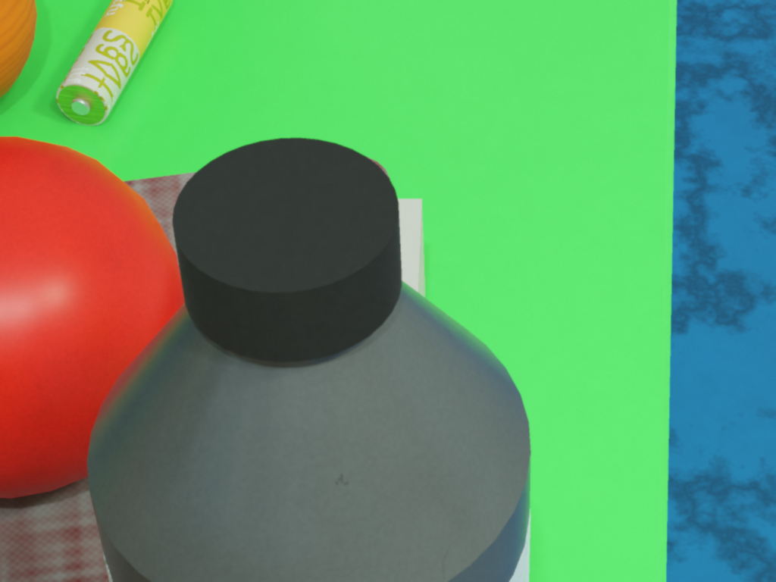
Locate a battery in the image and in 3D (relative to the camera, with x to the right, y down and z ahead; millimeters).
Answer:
(109, 59), at (-72, -60, 514)

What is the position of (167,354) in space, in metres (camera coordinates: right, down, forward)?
(-0.031, 0.009, 0.278)

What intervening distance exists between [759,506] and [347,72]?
0.943m

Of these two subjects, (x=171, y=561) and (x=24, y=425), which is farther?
(x=24, y=425)

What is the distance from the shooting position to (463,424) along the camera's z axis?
10.98 inches

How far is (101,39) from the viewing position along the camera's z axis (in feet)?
1.699

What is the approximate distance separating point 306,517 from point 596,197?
23.6 cm

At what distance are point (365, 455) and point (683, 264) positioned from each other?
133.2cm

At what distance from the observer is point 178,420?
0.273 m

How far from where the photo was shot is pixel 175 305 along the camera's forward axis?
1.338ft

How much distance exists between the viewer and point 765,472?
1426mm

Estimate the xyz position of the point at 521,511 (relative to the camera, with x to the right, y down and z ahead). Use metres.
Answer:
(0.020, 0.032, 0.290)

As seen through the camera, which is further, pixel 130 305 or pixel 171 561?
pixel 130 305

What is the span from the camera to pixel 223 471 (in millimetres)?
269

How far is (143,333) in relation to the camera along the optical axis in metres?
0.396

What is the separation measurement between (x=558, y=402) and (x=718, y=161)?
4.105ft

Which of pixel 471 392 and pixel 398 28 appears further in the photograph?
pixel 398 28

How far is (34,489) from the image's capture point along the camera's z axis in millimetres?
405
